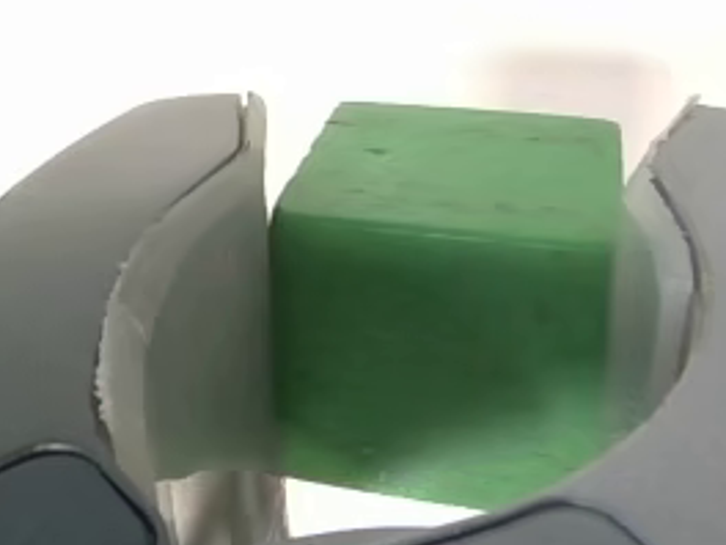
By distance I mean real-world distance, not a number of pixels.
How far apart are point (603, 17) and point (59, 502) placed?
19.3cm

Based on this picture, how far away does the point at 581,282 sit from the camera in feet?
0.358

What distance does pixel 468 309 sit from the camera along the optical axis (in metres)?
0.112

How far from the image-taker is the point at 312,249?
0.111m

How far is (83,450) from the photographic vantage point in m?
0.073

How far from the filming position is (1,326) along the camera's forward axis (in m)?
0.082

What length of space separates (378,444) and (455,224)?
0.028 m

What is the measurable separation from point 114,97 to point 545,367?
0.168 m

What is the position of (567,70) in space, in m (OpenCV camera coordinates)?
(0.045, -0.045, 0.241)

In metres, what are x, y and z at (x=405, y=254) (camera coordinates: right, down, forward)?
(0.004, -0.002, 0.110)

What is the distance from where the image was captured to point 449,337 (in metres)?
0.113

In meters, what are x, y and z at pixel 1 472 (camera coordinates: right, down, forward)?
(-0.024, 0.013, 0.072)

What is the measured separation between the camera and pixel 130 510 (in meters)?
0.069

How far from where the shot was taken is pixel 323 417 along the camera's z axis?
0.121 m

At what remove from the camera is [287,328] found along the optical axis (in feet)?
0.379
